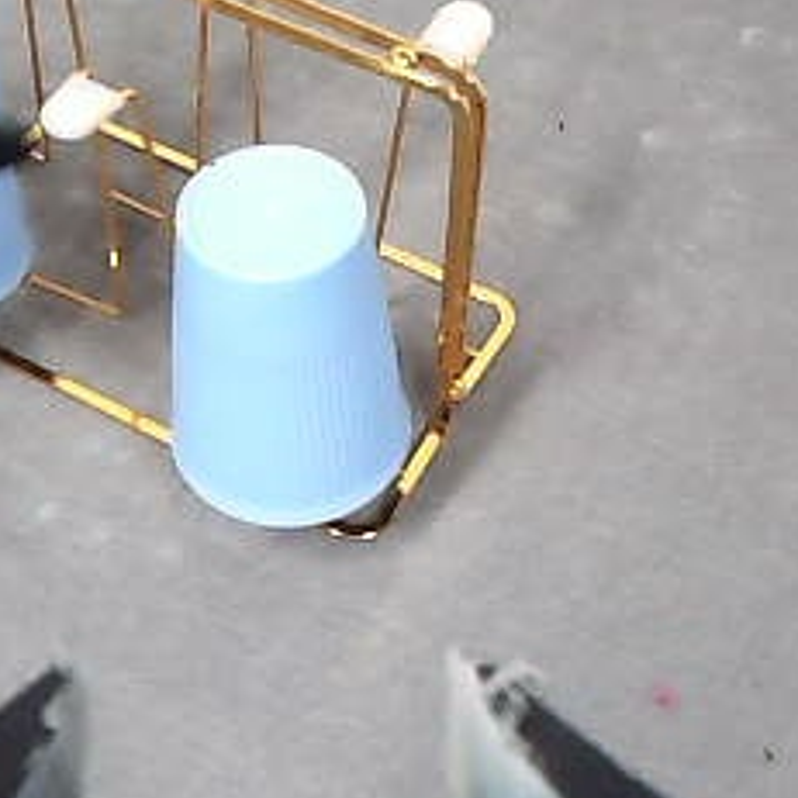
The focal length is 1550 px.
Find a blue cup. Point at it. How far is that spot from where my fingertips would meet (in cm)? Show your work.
Where the fingertips would meet: pixel (291, 706), depth ≈ 13.4 cm
Blue cup: pixel (291, 412), depth ≈ 47.7 cm
Forward = object depth − fingertip depth = 47.7 − 13.4 = 34.3 cm
Right of the fingertips ≈ 0.0 cm
Down from the fingertips ≈ -2.4 cm
Distance = √(forward² + right² + down²) = √(34.3² + 0.0² + (-2.4)²) = 34.4 cm
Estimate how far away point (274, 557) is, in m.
0.55
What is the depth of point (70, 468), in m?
0.57
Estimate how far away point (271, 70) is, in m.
0.69
